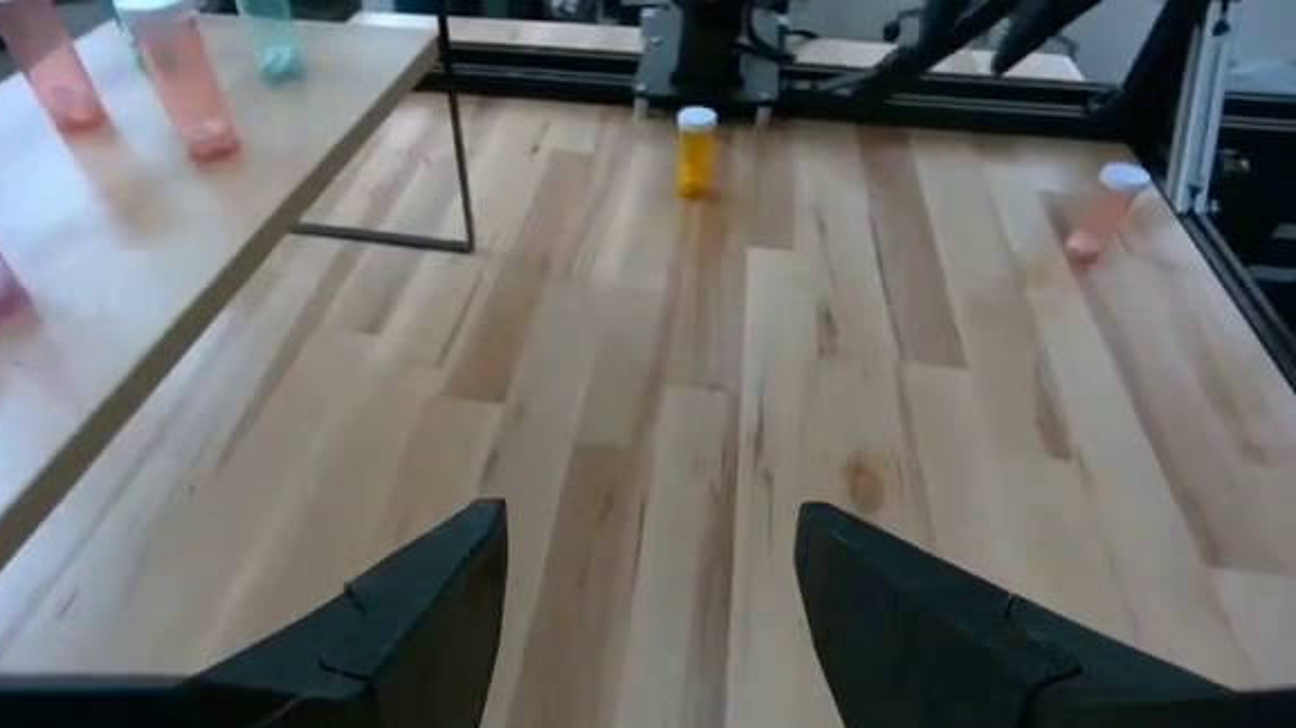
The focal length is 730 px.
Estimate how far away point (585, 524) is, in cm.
35.8
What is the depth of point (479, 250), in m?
0.510
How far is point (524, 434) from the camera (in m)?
0.396
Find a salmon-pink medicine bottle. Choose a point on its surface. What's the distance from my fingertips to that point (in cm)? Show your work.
Where the fingertips would meet: at (667, 537), depth ≈ 11.0 cm
Salmon-pink medicine bottle: at (79, 115), depth ≈ 32.5 cm
Ahead = object depth - fingertip depth = 32.5 - 11.0 = 21.5 cm
Right of the fingertips ≈ -24.5 cm
Down from the fingertips ≈ -15.2 cm
Straight-line distance = √(ahead² + right² + down²) = √(21.5² + (-24.5)² + (-15.2)²) = 36.0 cm
